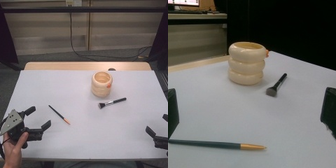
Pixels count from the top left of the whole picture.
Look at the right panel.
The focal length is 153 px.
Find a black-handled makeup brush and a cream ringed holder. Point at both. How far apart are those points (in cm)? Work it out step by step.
Black-handled makeup brush: at (276, 85), depth ≈ 40.3 cm
Cream ringed holder: at (246, 63), depth ≈ 38.3 cm
Offset in the image plane ≈ 9.8 cm
Depth offset = 40.3 - 38.3 = 2.0 cm
Straight-line distance = √(offset in the image plane² + depth offset²) = √(9.8² + 2.0²) = 10.0 cm
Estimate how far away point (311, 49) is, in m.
0.961
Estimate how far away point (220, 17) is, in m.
1.333
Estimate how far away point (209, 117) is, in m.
0.290
